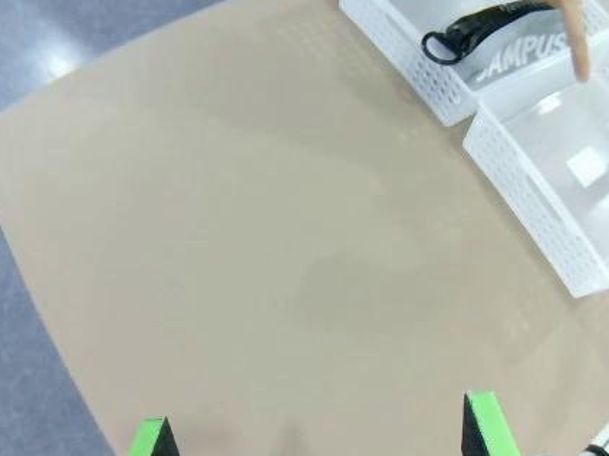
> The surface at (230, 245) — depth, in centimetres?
about 44.8 centimetres
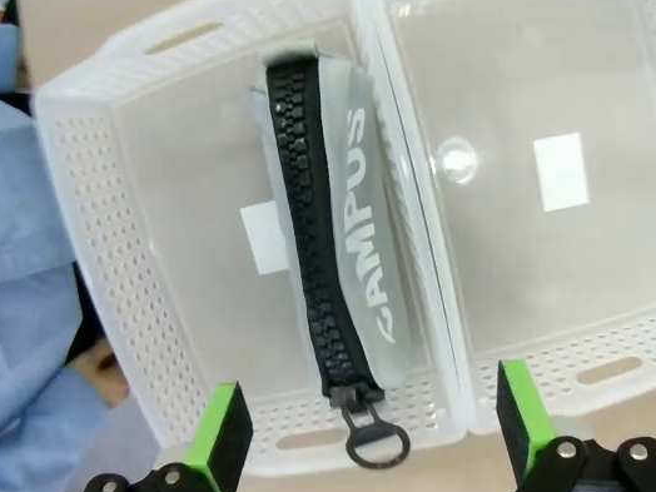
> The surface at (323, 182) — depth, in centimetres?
about 21.4 centimetres
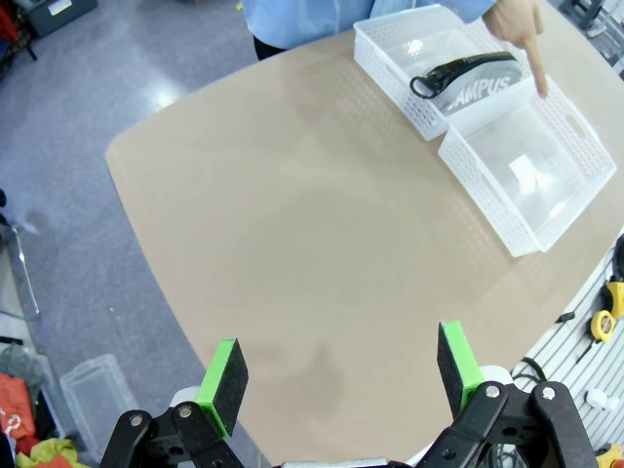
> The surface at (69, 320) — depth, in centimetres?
about 120.7 centimetres
